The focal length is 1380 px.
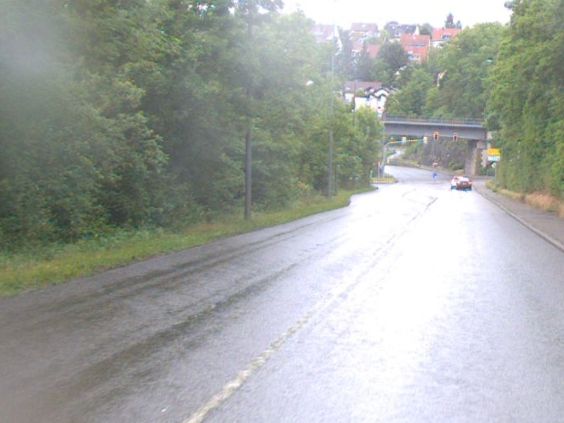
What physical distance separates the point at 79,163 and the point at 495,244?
29.8ft

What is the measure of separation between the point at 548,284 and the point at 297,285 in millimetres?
3605

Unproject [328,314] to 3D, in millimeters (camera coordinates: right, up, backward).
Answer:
(519, -1098, -15515)

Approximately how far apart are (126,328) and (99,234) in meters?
15.7

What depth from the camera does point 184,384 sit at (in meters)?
10.6

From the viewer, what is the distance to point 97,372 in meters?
11.2

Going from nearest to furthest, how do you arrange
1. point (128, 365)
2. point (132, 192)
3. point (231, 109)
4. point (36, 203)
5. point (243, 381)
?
point (243, 381)
point (128, 365)
point (36, 203)
point (132, 192)
point (231, 109)

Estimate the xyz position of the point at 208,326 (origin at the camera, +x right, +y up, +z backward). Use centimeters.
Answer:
(-74, -112, -1443)

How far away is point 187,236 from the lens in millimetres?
32499

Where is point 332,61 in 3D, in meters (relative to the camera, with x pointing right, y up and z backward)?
(2.49, 7.04, -68.35)

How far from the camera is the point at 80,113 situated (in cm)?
2917

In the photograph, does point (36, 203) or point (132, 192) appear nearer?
point (36, 203)

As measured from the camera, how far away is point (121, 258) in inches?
945

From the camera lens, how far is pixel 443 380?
34.4ft

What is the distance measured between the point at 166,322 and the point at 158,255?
38.0 feet

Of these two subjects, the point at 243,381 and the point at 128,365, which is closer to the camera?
the point at 243,381

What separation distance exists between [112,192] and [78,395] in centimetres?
2329

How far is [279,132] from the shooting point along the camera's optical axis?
2091 inches

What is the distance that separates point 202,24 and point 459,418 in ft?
93.4

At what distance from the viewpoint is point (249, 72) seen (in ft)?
119

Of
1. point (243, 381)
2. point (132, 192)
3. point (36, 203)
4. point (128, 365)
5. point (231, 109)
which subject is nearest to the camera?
point (243, 381)

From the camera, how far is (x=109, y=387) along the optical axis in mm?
10442
